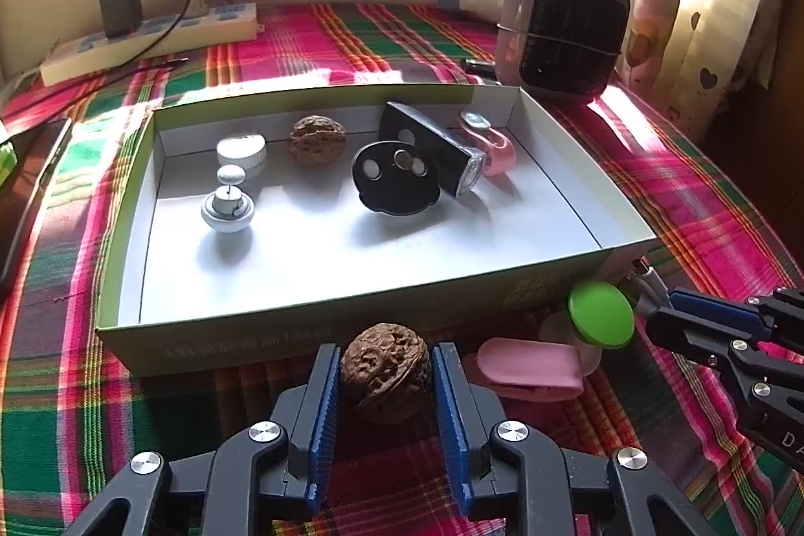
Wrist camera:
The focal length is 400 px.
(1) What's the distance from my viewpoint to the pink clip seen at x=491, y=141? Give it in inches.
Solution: 9.3 inches
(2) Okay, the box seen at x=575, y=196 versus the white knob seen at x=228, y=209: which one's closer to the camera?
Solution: The white knob
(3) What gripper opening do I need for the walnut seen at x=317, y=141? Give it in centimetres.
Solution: 3.1 centimetres
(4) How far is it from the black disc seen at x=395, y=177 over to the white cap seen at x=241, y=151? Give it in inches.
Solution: 3.2 inches
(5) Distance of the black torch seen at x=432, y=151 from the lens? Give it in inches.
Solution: 8.4 inches
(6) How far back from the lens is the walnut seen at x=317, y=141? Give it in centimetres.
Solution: 20.4 centimetres
